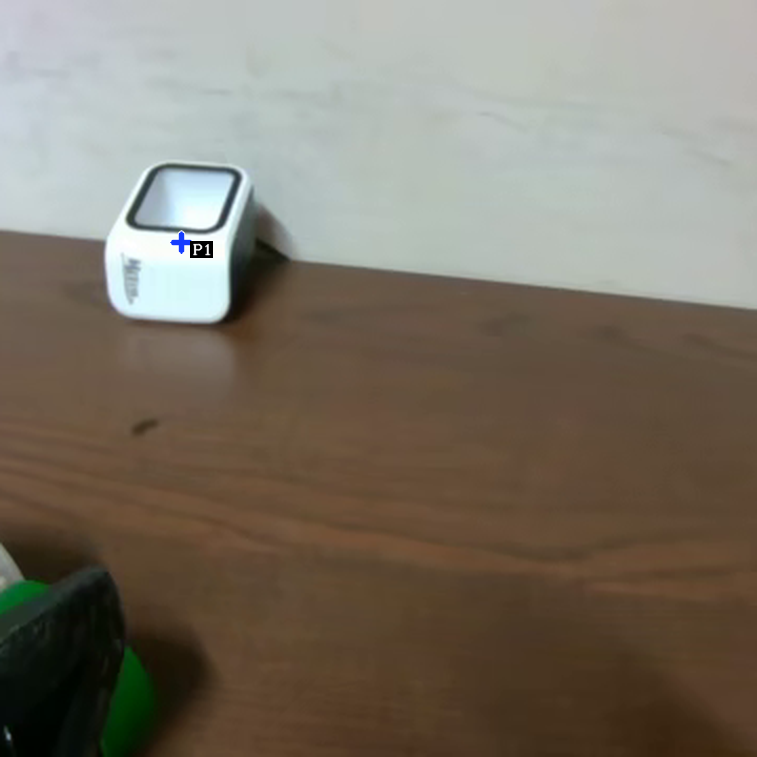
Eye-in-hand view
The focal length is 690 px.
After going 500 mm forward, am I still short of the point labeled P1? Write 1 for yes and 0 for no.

0

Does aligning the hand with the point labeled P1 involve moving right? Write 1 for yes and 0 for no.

0

